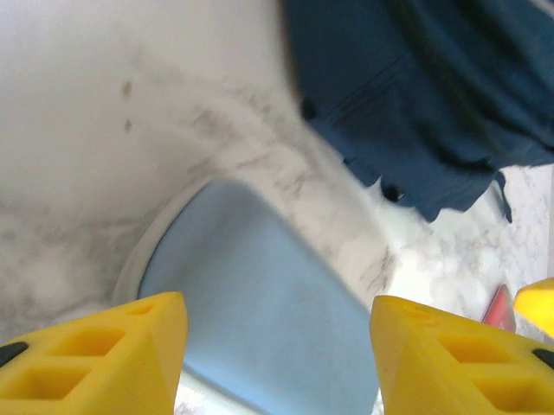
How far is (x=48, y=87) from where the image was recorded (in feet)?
0.42

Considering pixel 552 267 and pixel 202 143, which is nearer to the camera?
pixel 202 143

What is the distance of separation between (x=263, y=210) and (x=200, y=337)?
0.06m

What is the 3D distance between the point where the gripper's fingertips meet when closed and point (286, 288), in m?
0.06

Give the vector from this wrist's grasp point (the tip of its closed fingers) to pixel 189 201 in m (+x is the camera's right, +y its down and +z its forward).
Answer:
(-0.036, -0.031, 0.040)

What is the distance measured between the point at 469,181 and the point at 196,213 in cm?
18.5

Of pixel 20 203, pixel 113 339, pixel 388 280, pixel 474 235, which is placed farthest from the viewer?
pixel 474 235

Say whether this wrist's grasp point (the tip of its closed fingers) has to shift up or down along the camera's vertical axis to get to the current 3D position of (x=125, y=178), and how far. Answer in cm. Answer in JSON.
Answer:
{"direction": "up", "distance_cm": 4.2}

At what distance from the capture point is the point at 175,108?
0.16 metres

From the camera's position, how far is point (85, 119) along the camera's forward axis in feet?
0.45

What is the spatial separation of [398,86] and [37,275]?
18.1 centimetres

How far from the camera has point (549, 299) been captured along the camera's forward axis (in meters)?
0.22

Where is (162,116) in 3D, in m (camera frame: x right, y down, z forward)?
(-0.053, -0.042, 0.157)

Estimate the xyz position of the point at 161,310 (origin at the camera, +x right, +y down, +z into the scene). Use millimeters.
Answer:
(-26, 24, 77)

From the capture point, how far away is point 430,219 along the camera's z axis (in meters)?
0.30

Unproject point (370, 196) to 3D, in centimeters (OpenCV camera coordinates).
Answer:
(7.3, -0.7, 26.1)

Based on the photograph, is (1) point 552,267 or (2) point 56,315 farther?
(1) point 552,267

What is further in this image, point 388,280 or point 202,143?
point 388,280

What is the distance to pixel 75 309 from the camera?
0.13 m

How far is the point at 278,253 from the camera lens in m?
0.15

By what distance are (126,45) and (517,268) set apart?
0.57m

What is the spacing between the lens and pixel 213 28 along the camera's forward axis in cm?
17.5

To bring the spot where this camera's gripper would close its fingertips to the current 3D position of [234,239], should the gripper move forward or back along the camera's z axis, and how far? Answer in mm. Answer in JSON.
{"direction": "forward", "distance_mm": 41}

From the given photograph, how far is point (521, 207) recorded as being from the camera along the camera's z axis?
0.51m

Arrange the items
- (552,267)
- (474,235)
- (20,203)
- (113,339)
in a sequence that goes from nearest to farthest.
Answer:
1. (113,339)
2. (20,203)
3. (474,235)
4. (552,267)

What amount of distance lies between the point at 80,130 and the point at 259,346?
0.12 meters
